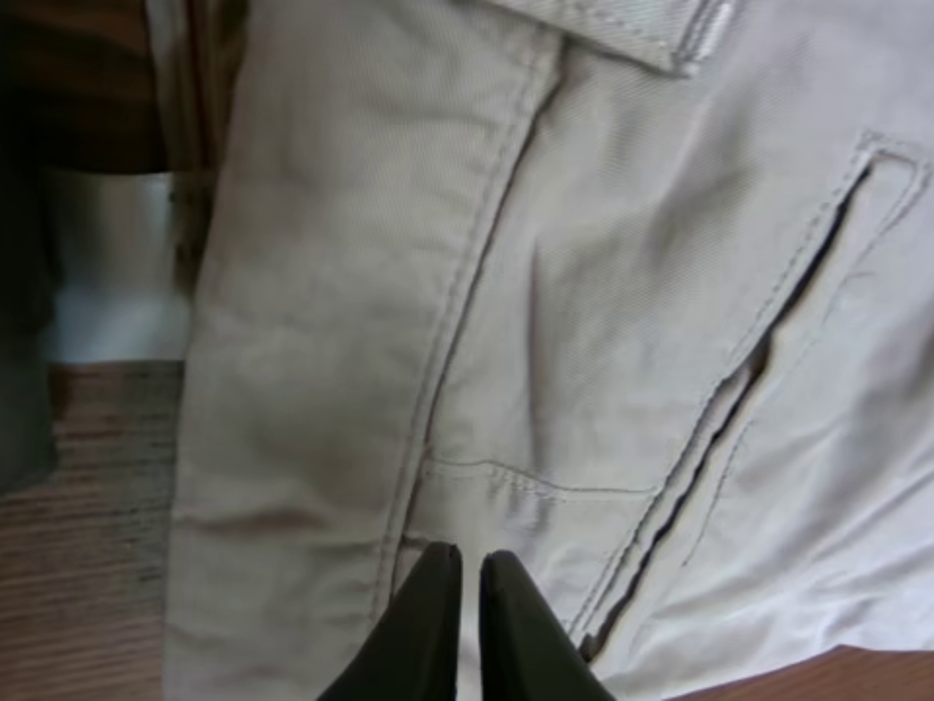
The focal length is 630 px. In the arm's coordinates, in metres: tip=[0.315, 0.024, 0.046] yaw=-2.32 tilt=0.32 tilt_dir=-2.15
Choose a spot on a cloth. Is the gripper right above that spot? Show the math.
Cloth: at (648, 320)
Spot straight below the gripper: (435, 498)
Error right in the image: about 0.035 m
Error up in the image: about 0.033 m
Image right, in the arm's axes = (cos(yaw), sin(yaw)) = (cos(-2.32), sin(-2.32)) = (-0.681, -0.732)
Image up, in the arm's axes = (-sin(yaw), cos(yaw)) = (0.732, -0.681)
Move = error right * image right + error up * image up = 0.035 * (-0.681, -0.732) + 0.033 * (0.732, -0.681) = (0.000, -0.048) m
Goal = tip + move = (0.315, 0.024) + (0.000, -0.048) = (0.315, -0.024) m
Distance to move = sqrt(0.000^2 + (-0.048)^2) = 0.048 m
Lined up (within 0.02 m)? 0.048 >= 0.02, so no
